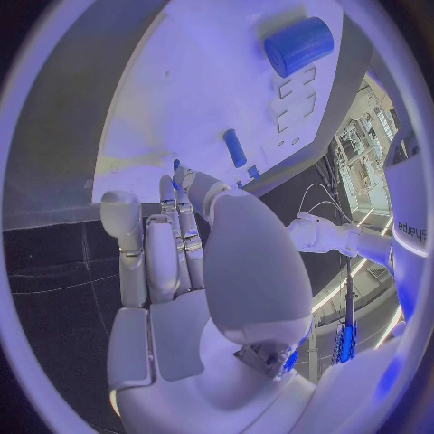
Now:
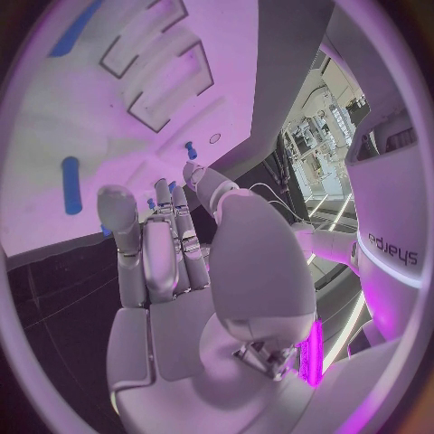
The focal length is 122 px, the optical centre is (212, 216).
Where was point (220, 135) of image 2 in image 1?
[299, 138]
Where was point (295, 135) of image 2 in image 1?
[342, 138]
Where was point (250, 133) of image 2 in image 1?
[314, 138]
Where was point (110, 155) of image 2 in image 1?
[241, 138]
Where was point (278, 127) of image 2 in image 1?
[333, 134]
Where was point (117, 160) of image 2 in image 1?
[241, 142]
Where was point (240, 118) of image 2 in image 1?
[311, 128]
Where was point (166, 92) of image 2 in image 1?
[294, 111]
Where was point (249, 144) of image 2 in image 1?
[310, 147]
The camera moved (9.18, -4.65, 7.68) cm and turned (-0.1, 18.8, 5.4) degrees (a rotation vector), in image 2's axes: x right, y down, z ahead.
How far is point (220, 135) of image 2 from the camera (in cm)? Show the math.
In image 1: (299, 138)
Lens distortion: too large to triangulate
Depth ≈ 19.8 cm
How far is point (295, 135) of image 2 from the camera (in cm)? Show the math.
In image 1: (342, 138)
Lens distortion: too large to triangulate
Depth ≈ 257.5 cm
